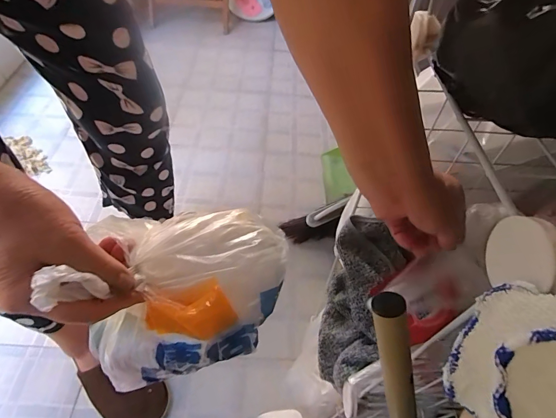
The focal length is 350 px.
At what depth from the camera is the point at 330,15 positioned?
8.66 inches

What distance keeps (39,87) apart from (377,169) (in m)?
1.235

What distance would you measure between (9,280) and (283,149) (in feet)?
3.055

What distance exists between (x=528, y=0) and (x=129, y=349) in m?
0.334

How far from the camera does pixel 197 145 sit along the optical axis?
116.1cm

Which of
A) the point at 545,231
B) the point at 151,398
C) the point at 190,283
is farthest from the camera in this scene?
the point at 151,398

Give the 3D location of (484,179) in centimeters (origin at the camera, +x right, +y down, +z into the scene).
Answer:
(24.5, -3.5, 41.5)

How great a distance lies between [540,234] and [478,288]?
295 mm

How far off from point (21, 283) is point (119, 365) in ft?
0.393

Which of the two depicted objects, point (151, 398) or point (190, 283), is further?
point (151, 398)

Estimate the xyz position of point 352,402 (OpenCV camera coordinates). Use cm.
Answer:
(8.1, 21.1, 38.0)

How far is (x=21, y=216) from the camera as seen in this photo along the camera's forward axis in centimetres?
21.4

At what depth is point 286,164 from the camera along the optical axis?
1059 mm

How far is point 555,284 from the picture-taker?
0.127 metres

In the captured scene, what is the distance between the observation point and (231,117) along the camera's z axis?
3.912 feet

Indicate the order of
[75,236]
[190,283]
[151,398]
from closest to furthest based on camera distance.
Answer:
[75,236] < [190,283] < [151,398]

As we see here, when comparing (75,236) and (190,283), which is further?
(190,283)

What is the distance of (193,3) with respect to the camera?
149.9 cm

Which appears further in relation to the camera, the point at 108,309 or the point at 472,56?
the point at 108,309

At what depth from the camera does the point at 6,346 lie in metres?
0.685

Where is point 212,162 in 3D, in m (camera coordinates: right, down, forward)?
(-0.205, -0.146, 1.101)

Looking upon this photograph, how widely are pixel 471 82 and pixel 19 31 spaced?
1.584 feet

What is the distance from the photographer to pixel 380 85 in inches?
9.45
